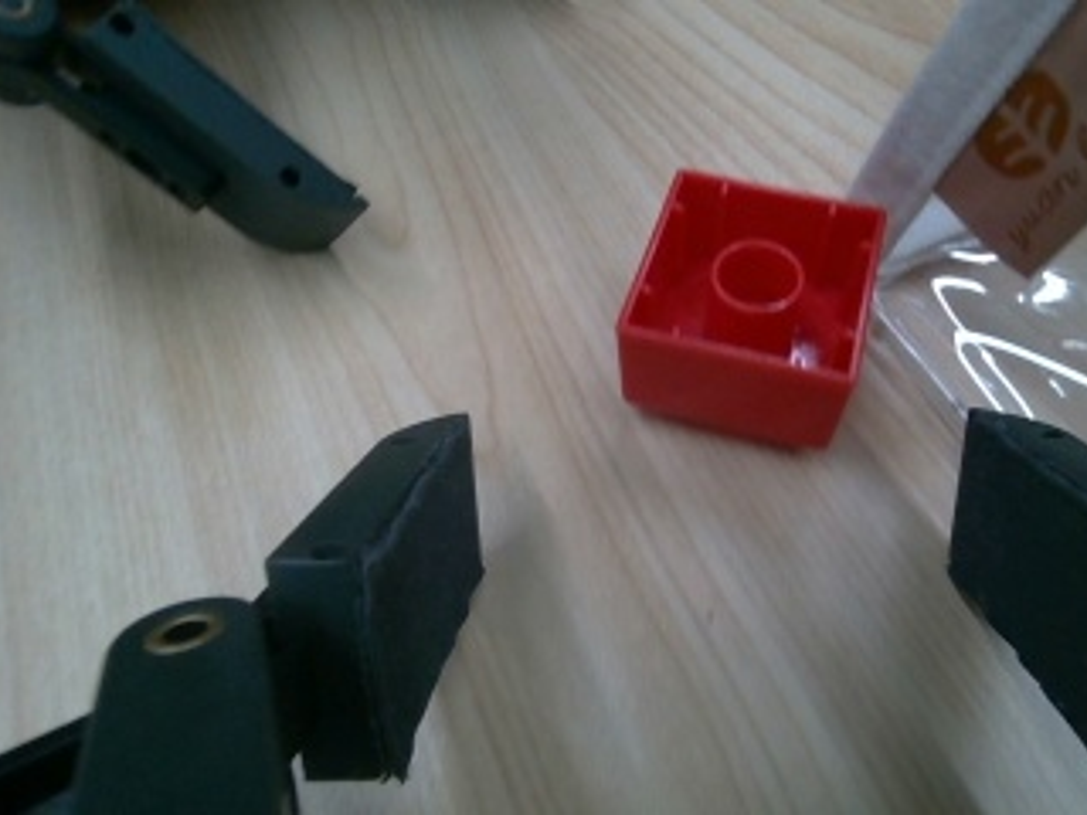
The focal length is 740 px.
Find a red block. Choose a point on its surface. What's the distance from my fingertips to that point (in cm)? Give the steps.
Where the fingertips would meet: pixel (712, 464), depth ≈ 11.2 cm
Red block: pixel (749, 300), depth ≈ 10.8 cm
Forward = object depth − fingertip depth = 10.8 − 11.2 = -0.4 cm
Right of the fingertips ≈ 0.5 cm
Down from the fingertips ≈ -2.4 cm
Straight-line distance = √(forward² + right² + down²) = √((-0.4)² + 0.5² + (-2.4)²) = 2.5 cm
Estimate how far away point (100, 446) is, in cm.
11.4
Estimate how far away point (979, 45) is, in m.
0.085
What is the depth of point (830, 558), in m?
0.103
